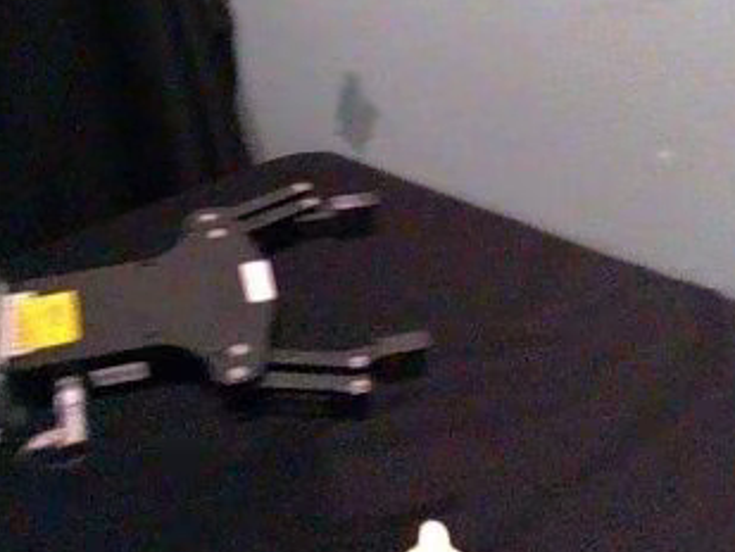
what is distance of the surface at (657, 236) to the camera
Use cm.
around 56.4 cm
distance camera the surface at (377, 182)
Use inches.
around 30.4 in
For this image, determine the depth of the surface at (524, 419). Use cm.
around 46.2 cm
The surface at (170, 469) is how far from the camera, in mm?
around 472 mm
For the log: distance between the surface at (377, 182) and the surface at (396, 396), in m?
around 0.305 m
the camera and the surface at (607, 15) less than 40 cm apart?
nope
